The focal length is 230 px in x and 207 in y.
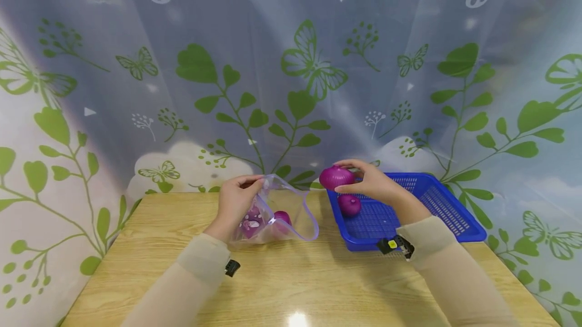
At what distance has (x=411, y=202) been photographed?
41.6 centimetres

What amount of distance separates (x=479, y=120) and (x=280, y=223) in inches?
21.68

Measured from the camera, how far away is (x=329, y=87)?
515 mm

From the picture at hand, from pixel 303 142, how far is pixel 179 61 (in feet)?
1.128

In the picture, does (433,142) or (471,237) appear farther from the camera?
(433,142)

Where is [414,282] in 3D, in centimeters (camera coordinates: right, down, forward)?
(28.2, 30.4, 52.5)

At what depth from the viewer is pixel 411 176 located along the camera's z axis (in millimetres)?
740

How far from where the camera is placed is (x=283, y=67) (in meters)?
0.459

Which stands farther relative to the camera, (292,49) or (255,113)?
(255,113)

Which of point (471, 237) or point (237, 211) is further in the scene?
point (471, 237)

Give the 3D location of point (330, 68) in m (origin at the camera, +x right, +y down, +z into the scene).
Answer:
(0.087, -0.230, 0.500)

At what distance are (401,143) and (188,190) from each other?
0.692 meters

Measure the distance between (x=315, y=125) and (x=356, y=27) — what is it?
0.774 ft

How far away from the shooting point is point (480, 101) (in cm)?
55.4

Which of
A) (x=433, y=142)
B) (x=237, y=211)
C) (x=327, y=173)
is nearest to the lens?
(x=237, y=211)

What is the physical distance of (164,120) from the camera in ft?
1.856

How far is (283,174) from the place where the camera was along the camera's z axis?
2.347 ft

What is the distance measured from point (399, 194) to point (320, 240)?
0.282 m

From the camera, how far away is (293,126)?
57.1 cm

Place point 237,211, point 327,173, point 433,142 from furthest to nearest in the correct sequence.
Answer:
point 433,142 > point 327,173 > point 237,211

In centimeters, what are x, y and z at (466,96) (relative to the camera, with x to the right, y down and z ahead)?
(44.1, -18.8, 57.5)

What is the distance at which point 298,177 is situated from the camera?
730 mm

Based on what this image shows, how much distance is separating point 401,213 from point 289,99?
0.347 metres
